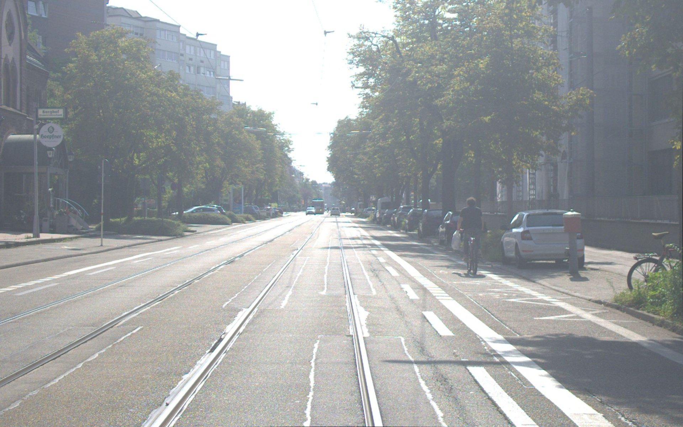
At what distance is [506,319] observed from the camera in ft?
52.9

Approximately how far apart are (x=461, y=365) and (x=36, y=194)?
44.1 meters

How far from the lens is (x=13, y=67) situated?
52949mm

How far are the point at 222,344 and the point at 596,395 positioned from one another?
4.69 m

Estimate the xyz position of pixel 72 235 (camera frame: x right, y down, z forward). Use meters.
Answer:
(-10.48, 1.02, 47.83)

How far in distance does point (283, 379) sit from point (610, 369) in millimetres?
3339

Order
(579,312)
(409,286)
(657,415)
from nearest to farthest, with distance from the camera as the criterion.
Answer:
(657,415), (579,312), (409,286)

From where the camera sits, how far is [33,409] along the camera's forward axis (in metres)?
9.00

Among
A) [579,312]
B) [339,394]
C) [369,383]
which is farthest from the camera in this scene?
[579,312]

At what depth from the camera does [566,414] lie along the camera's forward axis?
9.04 meters

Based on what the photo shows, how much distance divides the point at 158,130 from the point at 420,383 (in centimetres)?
5842

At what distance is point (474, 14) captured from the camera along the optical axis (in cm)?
4507

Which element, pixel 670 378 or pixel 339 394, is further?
pixel 670 378

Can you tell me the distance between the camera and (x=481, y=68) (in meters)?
37.2

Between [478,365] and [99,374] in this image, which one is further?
[478,365]

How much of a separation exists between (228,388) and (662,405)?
3.45m

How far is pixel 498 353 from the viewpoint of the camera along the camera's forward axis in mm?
12677

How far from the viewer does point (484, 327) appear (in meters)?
15.2

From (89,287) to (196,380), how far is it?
37.2ft

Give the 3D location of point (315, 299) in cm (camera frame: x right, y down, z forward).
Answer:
(-38, 142, 1938)

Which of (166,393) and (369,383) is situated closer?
(166,393)

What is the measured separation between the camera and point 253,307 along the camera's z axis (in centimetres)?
1774

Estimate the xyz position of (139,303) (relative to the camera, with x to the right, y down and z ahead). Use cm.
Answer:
(-300, 141, 1827)
